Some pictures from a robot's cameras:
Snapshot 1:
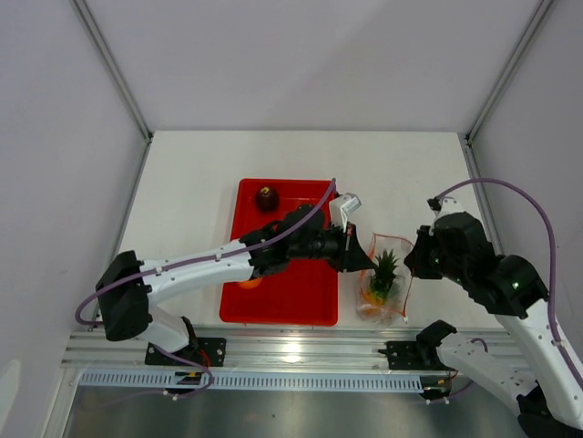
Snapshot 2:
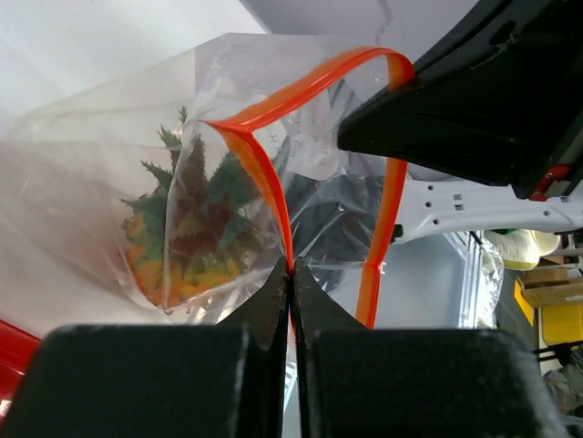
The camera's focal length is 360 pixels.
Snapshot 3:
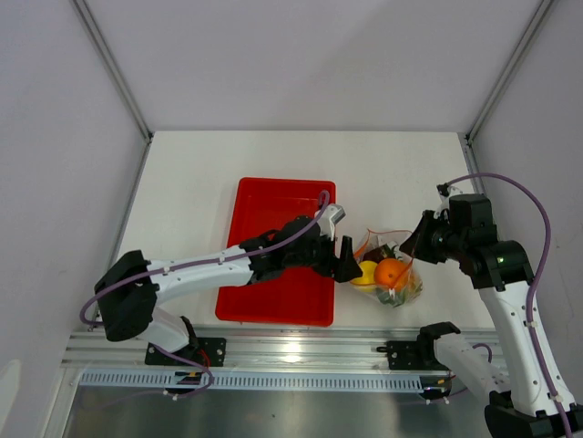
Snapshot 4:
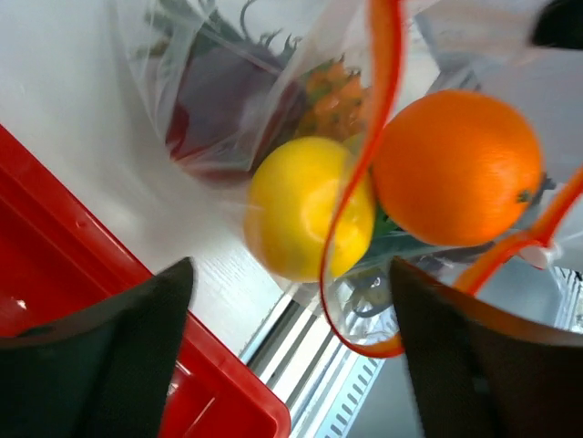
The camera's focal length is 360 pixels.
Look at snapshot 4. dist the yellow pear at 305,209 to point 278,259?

about 28 mm

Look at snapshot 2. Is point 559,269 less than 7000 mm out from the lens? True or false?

true

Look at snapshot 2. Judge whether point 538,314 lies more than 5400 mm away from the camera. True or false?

false

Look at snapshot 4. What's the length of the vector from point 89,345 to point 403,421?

about 437 mm

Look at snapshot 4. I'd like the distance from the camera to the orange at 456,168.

about 147 mm

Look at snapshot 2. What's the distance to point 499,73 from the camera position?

about 134 mm

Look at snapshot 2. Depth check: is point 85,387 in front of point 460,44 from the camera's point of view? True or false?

true

